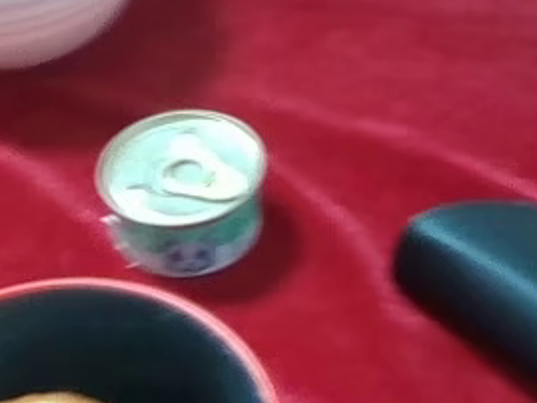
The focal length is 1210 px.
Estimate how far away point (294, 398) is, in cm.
46.0
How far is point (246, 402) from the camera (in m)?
0.400
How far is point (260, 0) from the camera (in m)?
0.614
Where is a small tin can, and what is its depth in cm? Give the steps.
Position in the image: (182, 172)
Endpoints: (181, 110), (181, 276)
Size in the image = 276 - 110 = 166 px
True size ≈ 7.3 cm
Depth = focal length × true size / size in the image = 1210 × 7.3 / 166 = 53.2 cm
